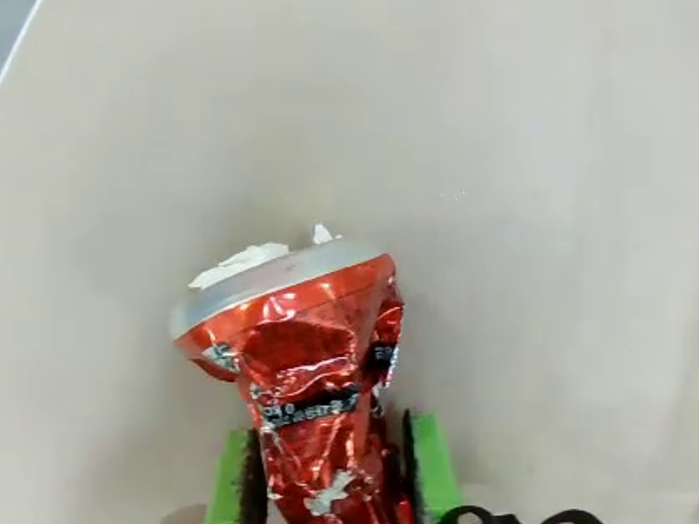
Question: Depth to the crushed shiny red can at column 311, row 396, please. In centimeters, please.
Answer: 11.7cm

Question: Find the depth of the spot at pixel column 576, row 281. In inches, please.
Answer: 6.2in

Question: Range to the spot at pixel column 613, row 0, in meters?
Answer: 0.150m

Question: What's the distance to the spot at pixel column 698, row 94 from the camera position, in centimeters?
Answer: 15.2cm

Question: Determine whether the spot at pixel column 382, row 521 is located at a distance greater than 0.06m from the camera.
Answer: yes

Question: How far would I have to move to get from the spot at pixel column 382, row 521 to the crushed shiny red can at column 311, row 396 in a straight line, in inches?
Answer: 1.3in

